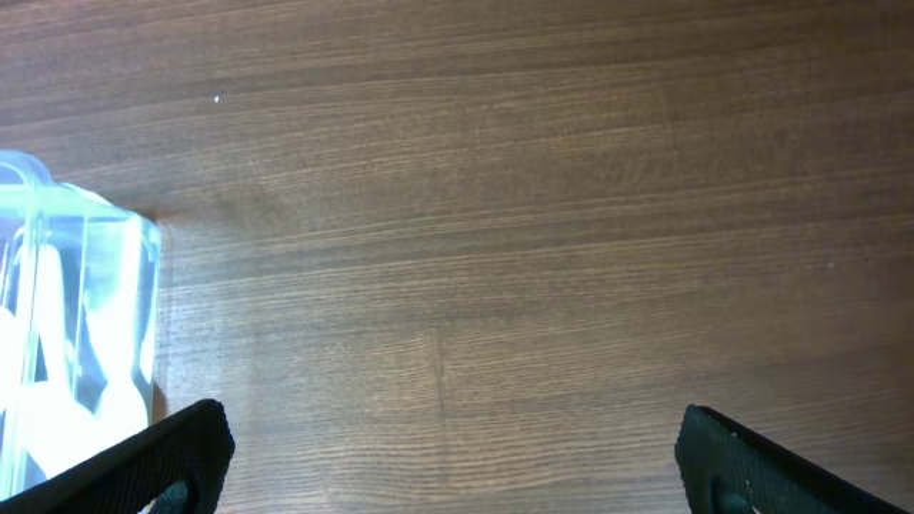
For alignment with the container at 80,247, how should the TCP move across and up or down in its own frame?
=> Move the gripper 0.252 metres left and 0.052 metres down.
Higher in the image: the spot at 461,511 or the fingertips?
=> In the image, the fingertips appear higher than the spot at 461,511.
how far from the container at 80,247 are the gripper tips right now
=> The container at 80,247 is 0.332 metres away.
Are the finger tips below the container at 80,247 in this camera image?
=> Yes.
